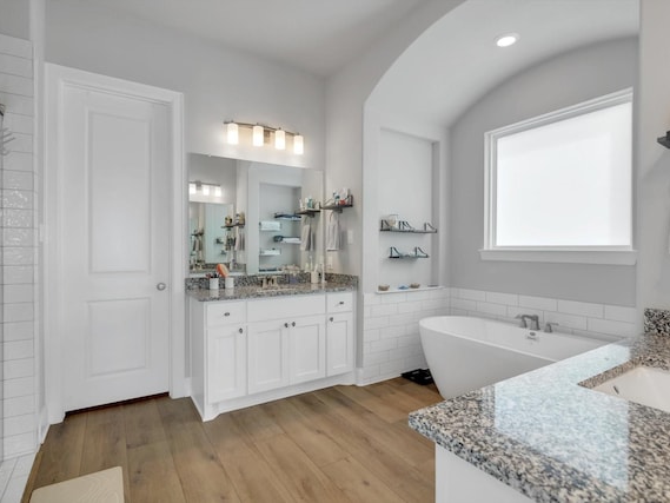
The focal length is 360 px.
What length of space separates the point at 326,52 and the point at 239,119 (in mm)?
991

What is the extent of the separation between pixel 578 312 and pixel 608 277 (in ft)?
1.11

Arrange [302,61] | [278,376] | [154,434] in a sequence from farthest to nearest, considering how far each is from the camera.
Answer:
1. [302,61]
2. [278,376]
3. [154,434]

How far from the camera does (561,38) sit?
2.59m

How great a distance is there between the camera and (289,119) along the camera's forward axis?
3.46 meters

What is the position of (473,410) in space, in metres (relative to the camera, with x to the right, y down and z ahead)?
(0.31, 0.36, 0.80)

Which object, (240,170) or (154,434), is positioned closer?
(154,434)

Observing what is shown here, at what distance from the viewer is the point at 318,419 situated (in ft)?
8.33

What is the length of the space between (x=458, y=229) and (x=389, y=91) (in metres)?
1.52

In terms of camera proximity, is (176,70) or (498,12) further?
(176,70)

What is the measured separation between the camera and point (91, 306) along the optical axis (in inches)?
104

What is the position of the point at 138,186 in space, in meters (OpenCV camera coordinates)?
(-1.56, -0.51, 2.80)

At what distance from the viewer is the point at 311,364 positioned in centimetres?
295

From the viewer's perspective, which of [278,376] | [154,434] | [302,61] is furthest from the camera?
[302,61]

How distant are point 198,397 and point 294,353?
2.56 ft

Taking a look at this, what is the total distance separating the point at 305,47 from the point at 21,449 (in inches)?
138

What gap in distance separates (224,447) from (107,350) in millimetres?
1248

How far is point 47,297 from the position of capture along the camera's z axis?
2.45 meters

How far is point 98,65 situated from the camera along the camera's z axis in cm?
261

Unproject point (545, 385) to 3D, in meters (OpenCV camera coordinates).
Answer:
(0.55, 0.35, 0.93)

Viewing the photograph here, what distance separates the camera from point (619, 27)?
2398 millimetres

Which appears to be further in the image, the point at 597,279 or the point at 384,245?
the point at 384,245

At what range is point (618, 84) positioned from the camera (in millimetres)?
2510
